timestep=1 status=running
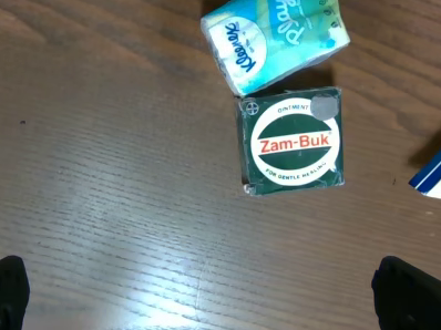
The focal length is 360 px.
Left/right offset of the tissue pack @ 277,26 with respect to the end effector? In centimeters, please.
right 4.5 centimetres
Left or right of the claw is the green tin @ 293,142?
right
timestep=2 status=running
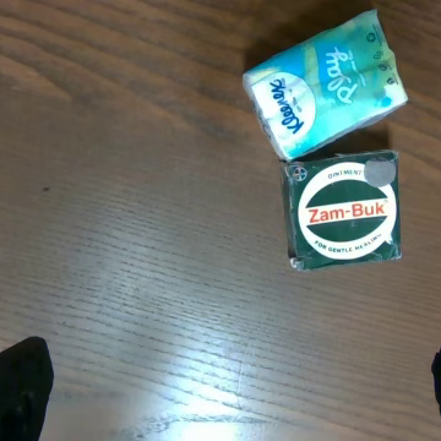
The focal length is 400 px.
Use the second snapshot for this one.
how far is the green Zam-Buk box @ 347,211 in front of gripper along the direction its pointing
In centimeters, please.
13.3 centimetres
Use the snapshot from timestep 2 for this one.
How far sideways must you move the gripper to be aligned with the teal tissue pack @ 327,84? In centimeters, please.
right 4.5 centimetres
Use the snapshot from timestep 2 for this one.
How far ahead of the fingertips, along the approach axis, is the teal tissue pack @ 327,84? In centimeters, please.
14.1 centimetres
